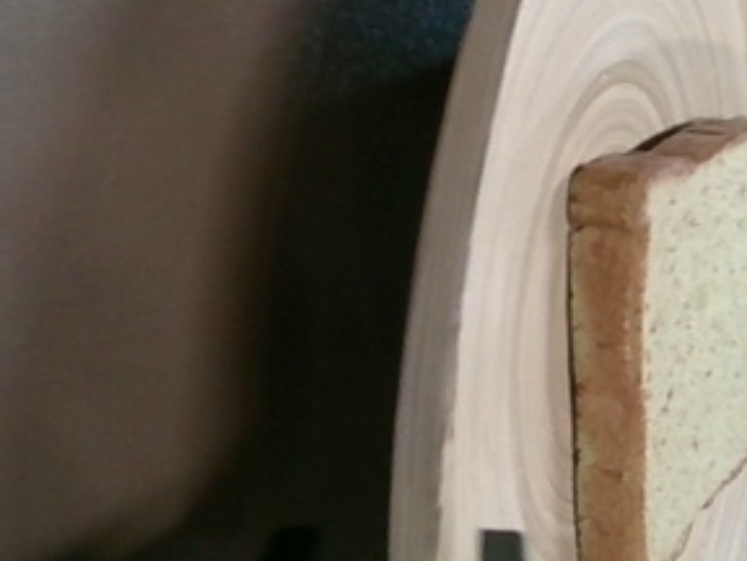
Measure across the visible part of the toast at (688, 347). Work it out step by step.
Real size ≈ 11.8 cm
Opposite edges: (688, 123), (688, 538)
Apparent size = 538 - 123 = 415 px
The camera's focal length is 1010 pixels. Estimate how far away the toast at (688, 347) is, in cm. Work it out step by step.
Depth = focal length · real size / apparent size = 1010 · 11.8 / 415 = 28.7 cm
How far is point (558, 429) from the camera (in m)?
0.250
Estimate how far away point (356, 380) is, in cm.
18.9
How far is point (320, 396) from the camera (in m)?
0.179
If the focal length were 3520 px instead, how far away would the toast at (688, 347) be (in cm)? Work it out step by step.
Depth = focal length · real size / apparent size = 3520 · 11.8 / 415 = 100.1 cm
